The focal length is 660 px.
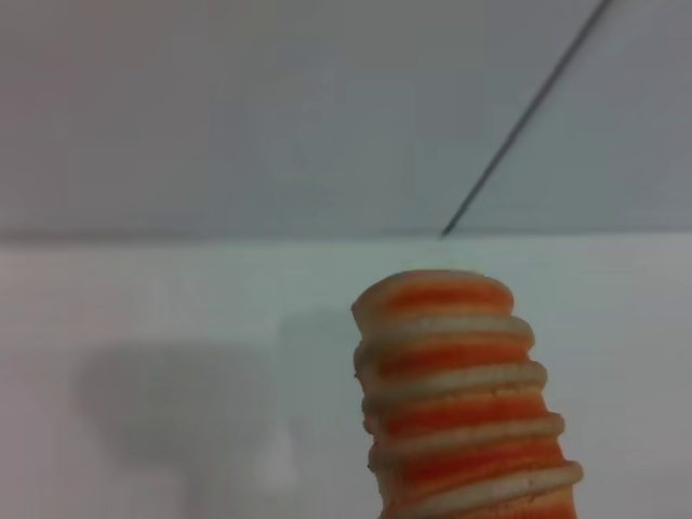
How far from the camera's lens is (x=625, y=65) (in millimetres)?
312

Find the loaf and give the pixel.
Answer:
(461, 400)

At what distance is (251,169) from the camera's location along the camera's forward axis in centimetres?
34.7

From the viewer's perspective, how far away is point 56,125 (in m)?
0.297

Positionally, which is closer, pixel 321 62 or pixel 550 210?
pixel 321 62

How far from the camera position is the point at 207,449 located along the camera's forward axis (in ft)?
1.100

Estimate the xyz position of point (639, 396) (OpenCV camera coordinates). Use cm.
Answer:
(19.7, 8.8, 43.7)

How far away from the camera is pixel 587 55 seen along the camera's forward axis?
302mm

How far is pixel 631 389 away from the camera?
17.22 inches

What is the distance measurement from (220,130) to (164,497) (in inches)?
7.04

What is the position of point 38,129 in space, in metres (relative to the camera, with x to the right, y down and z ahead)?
(-0.134, -0.060, 0.298)

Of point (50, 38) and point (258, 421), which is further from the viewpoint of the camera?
point (258, 421)

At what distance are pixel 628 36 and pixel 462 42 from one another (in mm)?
76

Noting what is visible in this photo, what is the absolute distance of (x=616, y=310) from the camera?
464 millimetres

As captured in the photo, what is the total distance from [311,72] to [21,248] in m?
0.195

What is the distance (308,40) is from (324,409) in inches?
7.58

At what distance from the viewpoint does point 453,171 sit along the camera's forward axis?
376mm
